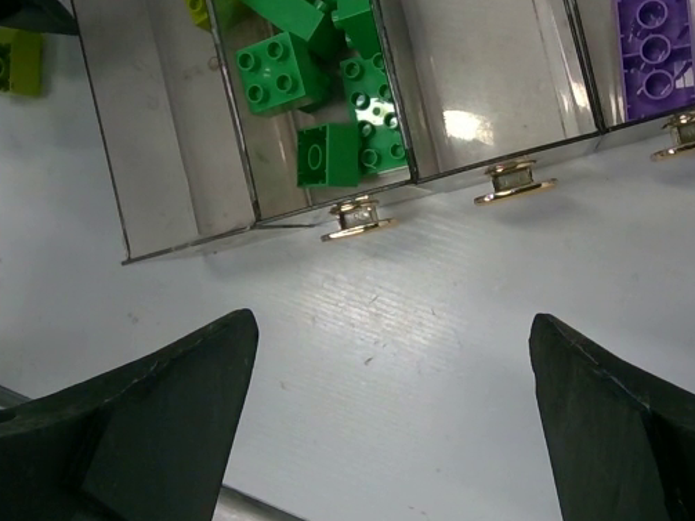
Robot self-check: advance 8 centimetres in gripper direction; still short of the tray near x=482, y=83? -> Yes.
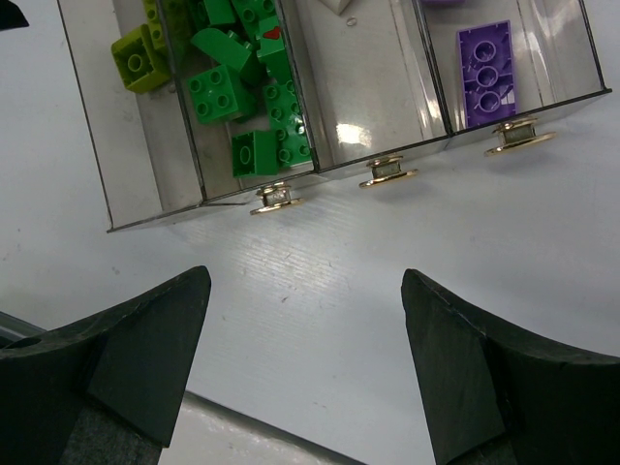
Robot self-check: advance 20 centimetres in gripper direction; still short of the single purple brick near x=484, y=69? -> No.
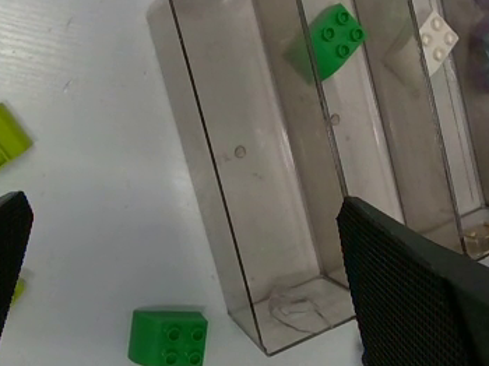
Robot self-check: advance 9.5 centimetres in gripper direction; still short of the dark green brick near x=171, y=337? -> No.
